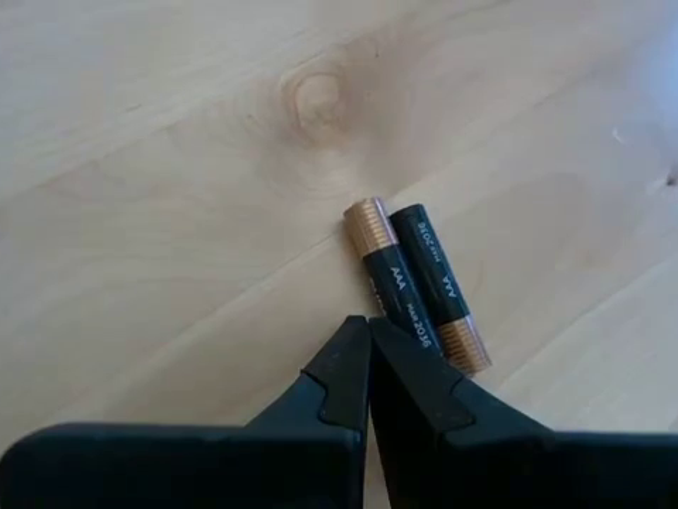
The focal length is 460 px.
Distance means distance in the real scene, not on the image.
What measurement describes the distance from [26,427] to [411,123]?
117mm

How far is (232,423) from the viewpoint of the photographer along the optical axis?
0.095m

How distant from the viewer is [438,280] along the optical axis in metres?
0.111

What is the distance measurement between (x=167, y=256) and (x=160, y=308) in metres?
0.012

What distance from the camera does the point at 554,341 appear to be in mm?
123

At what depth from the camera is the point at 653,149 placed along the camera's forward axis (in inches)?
6.01

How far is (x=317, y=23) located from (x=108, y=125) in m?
0.065

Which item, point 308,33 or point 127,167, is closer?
point 127,167

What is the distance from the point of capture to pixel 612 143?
14.8 cm

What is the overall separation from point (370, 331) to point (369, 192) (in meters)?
0.040

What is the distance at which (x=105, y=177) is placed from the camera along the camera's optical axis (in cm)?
10.2

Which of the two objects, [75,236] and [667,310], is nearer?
[75,236]

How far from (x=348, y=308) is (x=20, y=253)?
0.240 ft

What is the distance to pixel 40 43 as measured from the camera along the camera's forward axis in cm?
10.6

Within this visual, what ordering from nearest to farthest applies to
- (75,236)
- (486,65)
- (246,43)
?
(75,236)
(246,43)
(486,65)

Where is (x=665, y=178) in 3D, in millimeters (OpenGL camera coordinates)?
(103, 24, -151)

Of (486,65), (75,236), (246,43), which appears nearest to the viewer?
(75,236)

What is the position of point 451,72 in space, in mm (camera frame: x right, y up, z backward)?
(33, 54, -138)

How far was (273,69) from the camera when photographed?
12.2cm

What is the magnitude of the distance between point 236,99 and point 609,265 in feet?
0.373

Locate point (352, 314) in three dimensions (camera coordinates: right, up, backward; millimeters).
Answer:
(3, -14, -110)

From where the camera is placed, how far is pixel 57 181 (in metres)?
0.099

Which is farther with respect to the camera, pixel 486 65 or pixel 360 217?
pixel 486 65
